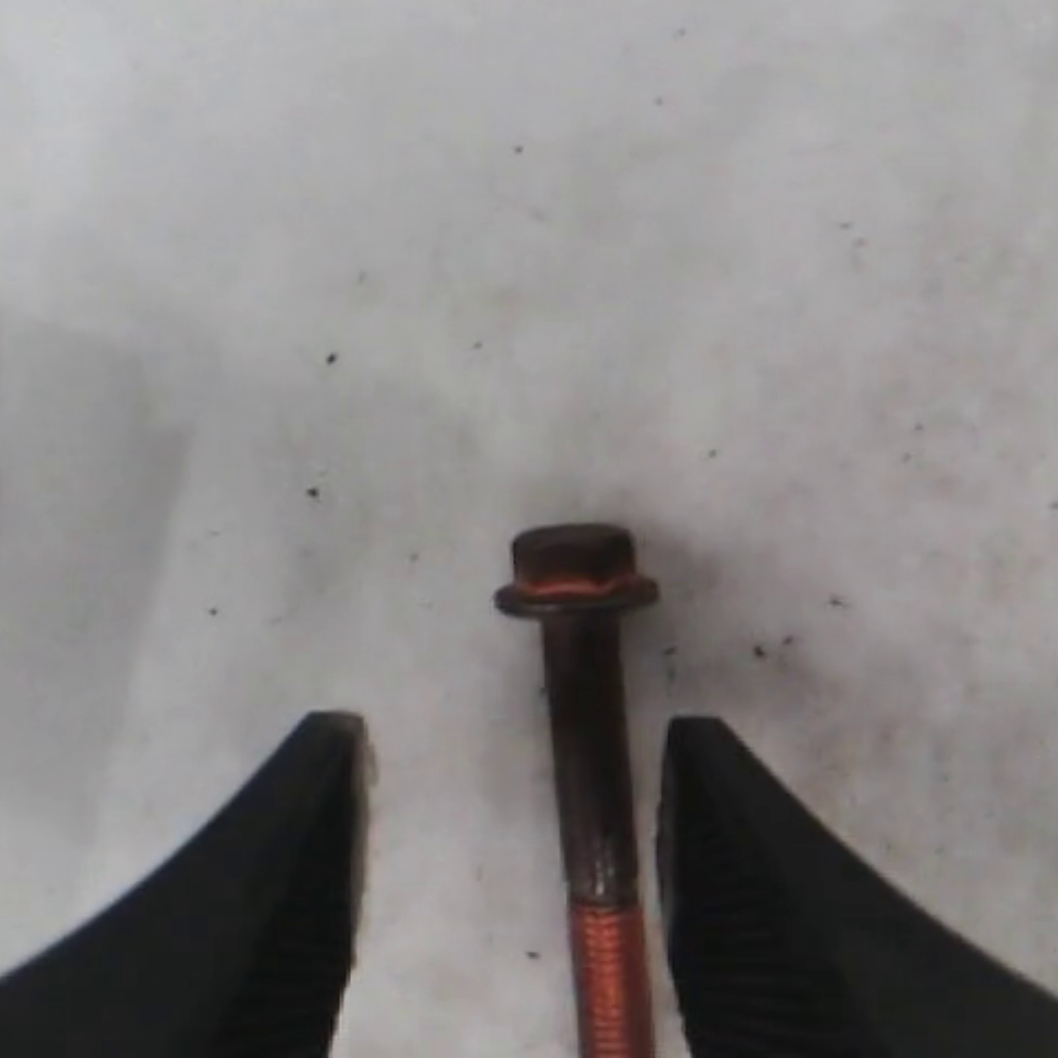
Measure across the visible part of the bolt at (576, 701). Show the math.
Actual size: about 6.2 cm
Edges: (576, 525), (576, 1003)
Size in the image = 1003 - 525 = 478 px
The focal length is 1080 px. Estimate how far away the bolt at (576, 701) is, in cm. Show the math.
Depth = focal length * actual size / size in the image = 1080 * 6.2 / 478 = 14.0 cm
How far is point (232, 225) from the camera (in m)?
0.149
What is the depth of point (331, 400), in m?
0.148
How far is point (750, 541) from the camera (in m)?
0.143
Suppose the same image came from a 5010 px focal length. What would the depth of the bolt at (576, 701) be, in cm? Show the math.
Depth = focal length * actual size / size in the image = 5010 * 6.2 / 478 = 65.0 cm
